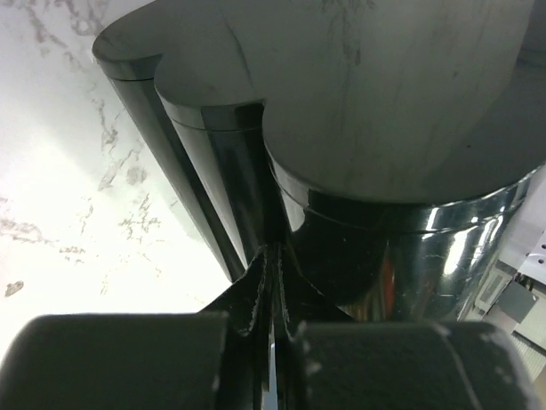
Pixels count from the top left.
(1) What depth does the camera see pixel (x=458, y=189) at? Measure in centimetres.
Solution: 7.7 centimetres
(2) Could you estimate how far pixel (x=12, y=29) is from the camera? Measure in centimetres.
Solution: 14.7 centimetres
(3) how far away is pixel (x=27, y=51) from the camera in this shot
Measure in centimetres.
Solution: 15.4 centimetres
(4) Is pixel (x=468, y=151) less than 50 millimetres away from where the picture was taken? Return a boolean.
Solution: False
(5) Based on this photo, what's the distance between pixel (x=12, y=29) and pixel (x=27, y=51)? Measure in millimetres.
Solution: 9 millimetres
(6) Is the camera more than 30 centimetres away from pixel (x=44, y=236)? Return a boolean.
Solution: False
